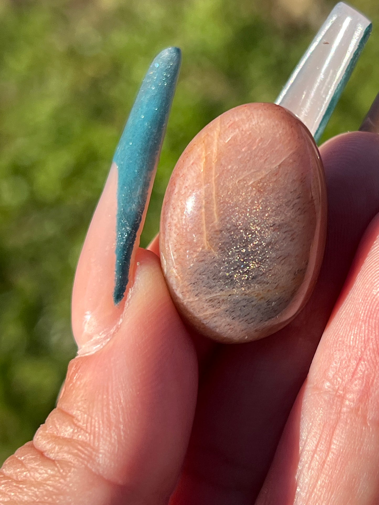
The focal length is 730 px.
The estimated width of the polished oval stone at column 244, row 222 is 18 mm.
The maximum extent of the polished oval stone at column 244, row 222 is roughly 26 mm.
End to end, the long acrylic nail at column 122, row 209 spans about 35 mm.
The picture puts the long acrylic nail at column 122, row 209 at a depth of 81 mm.
